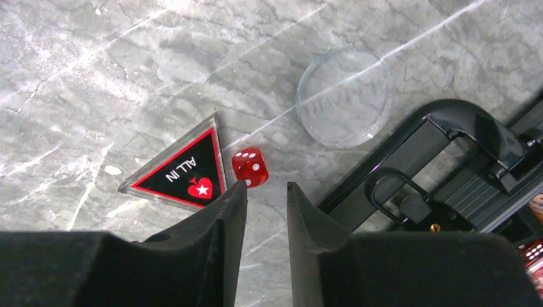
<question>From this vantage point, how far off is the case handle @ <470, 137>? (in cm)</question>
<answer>Maybe 15.8 centimetres.</answer>
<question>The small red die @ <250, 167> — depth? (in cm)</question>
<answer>The camera is 16.5 centimetres from the small red die @ <250, 167>.</answer>
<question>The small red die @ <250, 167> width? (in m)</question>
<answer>Around 0.019 metres across.</answer>
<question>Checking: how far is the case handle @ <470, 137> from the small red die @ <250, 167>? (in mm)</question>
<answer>The distance is about 129 millimetres.</answer>
